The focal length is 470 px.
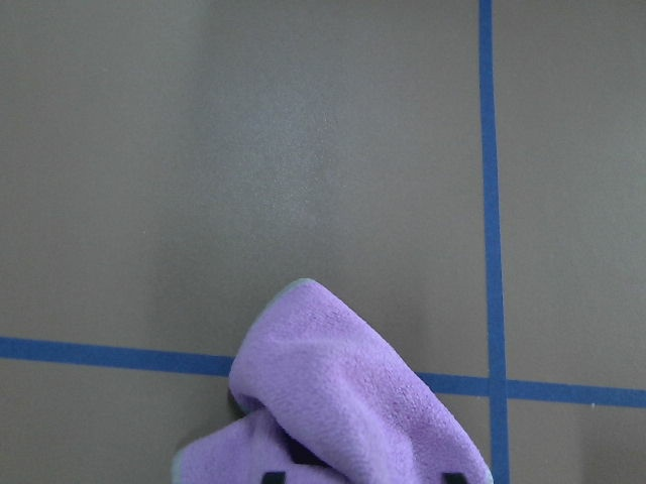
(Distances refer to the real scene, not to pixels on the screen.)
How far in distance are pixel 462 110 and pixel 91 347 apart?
25.9 cm

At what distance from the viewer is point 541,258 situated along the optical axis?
282 mm

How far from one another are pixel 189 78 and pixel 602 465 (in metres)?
0.321

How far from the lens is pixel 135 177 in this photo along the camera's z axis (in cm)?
26.0

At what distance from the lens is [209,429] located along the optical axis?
228 mm

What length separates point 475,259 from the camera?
0.275 metres

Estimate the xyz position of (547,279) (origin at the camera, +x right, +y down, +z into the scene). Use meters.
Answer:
(0.133, 0.023, 0.278)

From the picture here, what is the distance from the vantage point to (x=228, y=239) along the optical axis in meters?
0.257

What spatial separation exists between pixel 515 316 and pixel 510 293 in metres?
0.013

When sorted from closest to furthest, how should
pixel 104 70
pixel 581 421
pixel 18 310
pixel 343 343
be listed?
pixel 343 343, pixel 18 310, pixel 581 421, pixel 104 70

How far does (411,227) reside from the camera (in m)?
0.275

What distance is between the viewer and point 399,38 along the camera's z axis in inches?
12.40

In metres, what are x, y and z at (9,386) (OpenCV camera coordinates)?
(-0.150, 0.070, 0.221)

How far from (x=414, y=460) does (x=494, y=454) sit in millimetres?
54

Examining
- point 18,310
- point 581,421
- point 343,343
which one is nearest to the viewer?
point 343,343

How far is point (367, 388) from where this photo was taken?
202 millimetres

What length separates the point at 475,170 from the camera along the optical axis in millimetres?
293

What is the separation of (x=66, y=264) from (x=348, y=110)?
184 millimetres

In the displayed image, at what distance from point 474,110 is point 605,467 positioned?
0.728ft

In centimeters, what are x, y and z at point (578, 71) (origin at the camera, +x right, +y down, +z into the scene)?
(18.0, -12.0, 33.0)

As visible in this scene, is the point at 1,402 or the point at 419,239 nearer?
the point at 1,402

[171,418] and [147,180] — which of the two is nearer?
[171,418]

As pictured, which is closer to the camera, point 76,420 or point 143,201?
point 76,420
